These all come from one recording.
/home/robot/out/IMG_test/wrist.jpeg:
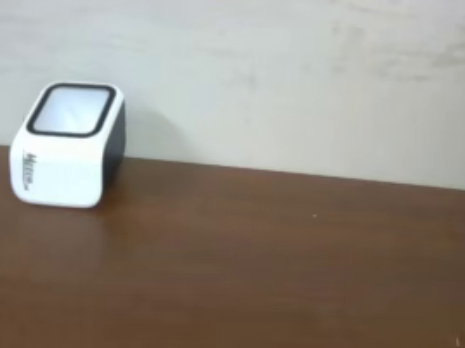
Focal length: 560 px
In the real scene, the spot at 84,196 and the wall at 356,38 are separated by 30.7cm, point to point.
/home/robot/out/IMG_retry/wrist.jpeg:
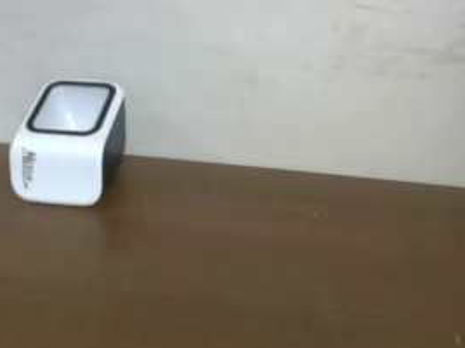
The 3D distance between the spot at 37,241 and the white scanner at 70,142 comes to 10.0cm.
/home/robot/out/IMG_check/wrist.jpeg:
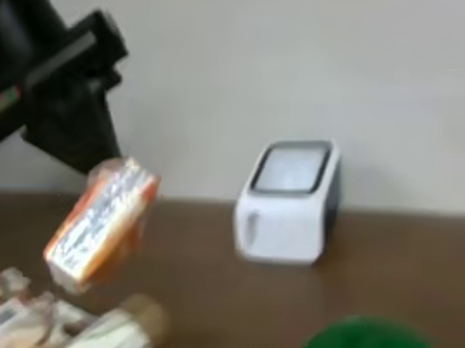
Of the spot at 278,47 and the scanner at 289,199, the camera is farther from the spot at 278,47.
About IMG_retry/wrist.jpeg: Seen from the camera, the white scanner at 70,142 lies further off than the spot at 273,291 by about 9.9cm.
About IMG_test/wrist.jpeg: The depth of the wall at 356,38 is 57.2cm.
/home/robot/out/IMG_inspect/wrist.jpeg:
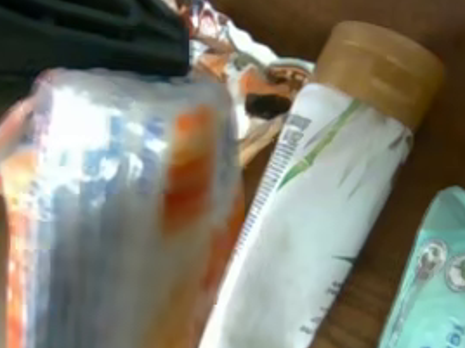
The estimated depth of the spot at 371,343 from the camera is 22.6cm.
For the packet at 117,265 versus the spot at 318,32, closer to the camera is the packet at 117,265.
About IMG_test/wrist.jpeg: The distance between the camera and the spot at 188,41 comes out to 59.9cm.
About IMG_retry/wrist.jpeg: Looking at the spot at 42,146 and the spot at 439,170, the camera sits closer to the spot at 42,146.
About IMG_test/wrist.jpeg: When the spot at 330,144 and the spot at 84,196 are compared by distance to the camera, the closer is the spot at 84,196.
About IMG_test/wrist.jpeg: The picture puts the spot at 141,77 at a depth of 62.2cm.
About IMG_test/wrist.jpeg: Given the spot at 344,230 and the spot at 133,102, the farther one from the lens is the spot at 133,102.
